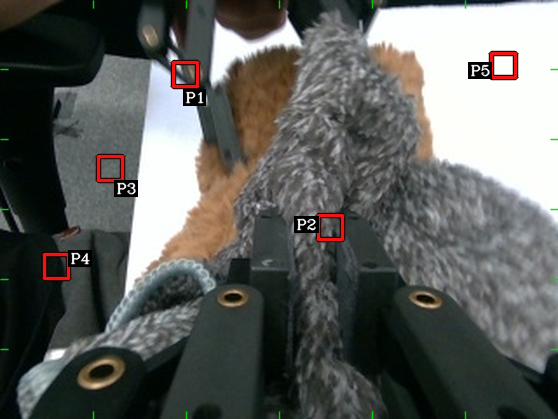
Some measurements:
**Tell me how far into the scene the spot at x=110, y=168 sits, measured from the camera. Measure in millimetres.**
1166 mm

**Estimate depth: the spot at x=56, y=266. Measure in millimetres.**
338 mm

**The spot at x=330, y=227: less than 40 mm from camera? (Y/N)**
N

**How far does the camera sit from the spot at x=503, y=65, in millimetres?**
400 mm

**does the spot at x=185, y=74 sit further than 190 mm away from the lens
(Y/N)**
N

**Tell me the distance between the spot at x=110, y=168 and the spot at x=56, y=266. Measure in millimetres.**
908 mm

